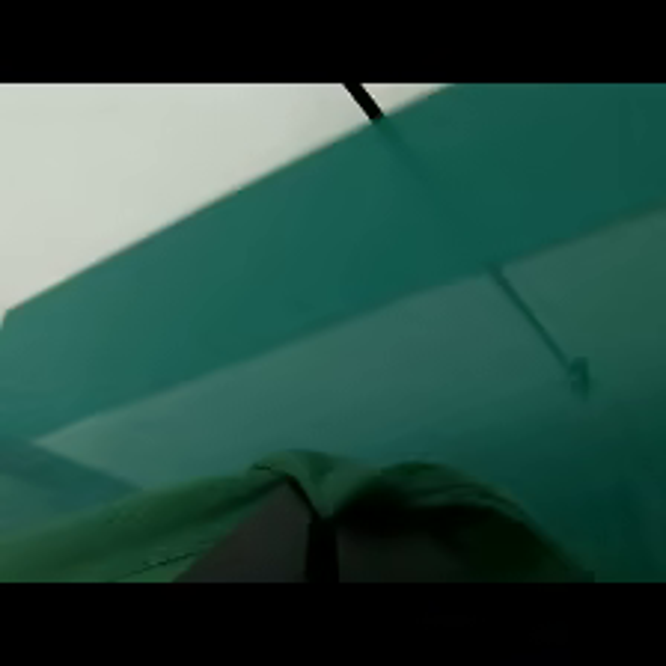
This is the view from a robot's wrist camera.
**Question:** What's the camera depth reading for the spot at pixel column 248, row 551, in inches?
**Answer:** 5.4 in.

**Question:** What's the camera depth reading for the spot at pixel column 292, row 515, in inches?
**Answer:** 6.1 in.

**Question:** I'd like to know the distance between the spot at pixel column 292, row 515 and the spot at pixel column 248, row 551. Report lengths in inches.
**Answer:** 0.8 in.

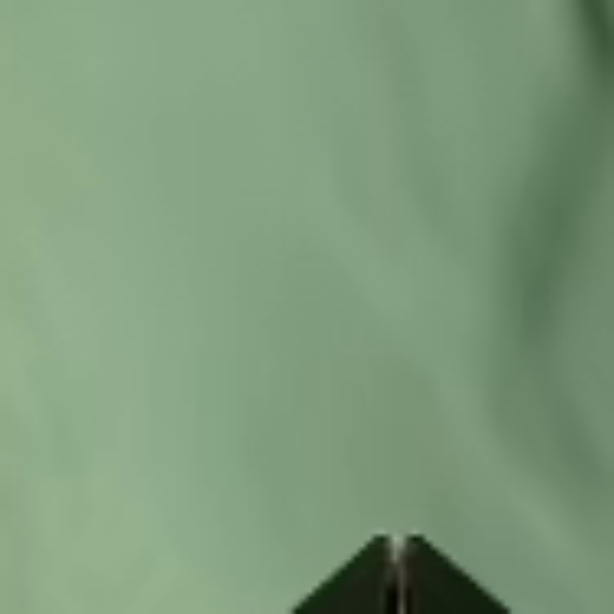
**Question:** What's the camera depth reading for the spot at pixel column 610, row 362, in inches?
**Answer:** 12.3 in.

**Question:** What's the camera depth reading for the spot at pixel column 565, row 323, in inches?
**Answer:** 12.5 in.

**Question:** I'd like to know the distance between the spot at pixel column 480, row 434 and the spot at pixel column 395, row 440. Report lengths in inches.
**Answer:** 0.9 in.

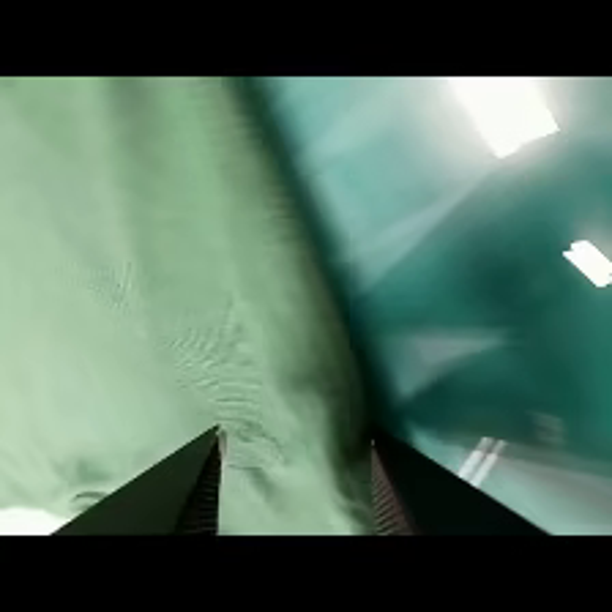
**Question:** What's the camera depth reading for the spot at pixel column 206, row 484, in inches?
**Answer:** 6.7 in.

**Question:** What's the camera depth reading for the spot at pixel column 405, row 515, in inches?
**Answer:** 5.9 in.

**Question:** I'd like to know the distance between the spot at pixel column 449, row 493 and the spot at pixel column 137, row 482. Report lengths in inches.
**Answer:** 2.9 in.

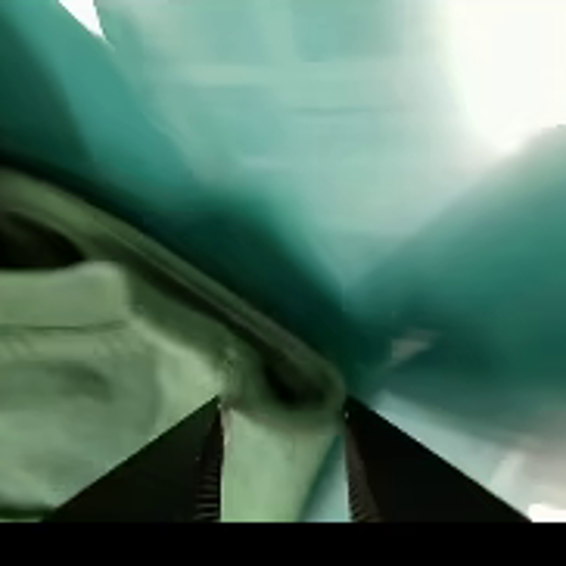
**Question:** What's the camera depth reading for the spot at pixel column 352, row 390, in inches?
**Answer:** 8.3 in.

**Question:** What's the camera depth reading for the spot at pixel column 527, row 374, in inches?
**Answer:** 6.8 in.

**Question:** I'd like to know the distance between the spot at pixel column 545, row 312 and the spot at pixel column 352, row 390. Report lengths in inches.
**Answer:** 2.6 in.

